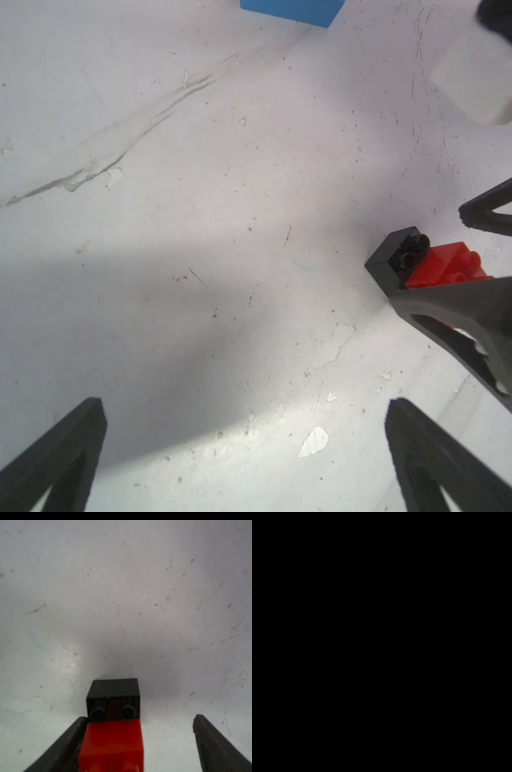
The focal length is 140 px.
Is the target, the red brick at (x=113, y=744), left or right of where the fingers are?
For the red brick at (x=113, y=744), it's left.
